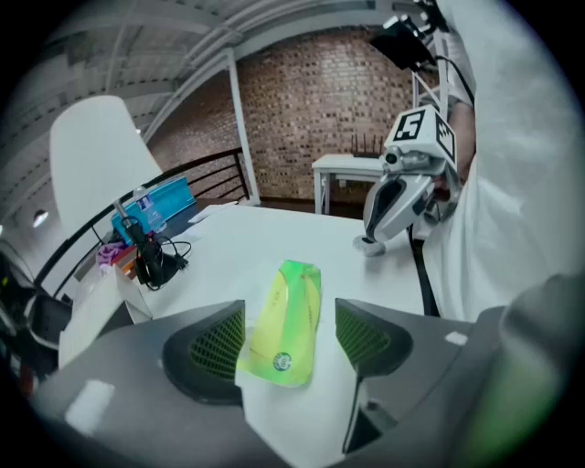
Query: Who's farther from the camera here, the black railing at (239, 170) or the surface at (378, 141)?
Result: the black railing at (239, 170)
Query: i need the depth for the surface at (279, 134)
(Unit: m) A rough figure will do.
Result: 1.66 metres
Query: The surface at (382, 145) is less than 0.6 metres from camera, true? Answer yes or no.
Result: no
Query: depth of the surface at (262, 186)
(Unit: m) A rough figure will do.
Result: 2.28 metres
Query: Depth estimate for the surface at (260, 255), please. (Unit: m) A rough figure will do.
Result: 0.28 metres
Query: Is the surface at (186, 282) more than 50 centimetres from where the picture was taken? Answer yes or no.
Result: no
